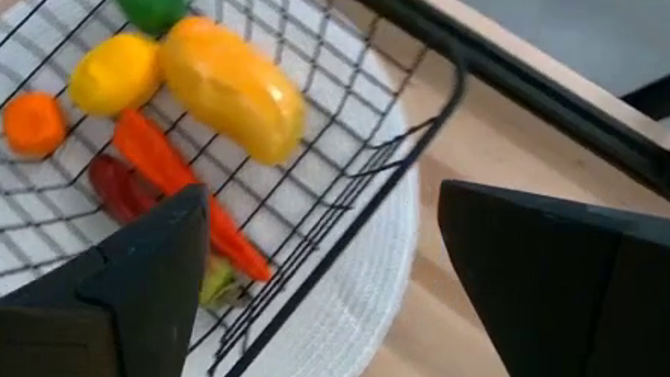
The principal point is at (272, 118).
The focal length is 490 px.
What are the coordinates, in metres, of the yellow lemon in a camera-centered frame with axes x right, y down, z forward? (-0.108, -0.031, 0.325)
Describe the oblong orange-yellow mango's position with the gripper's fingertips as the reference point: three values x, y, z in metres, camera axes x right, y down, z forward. (-0.041, -0.037, 0.196)
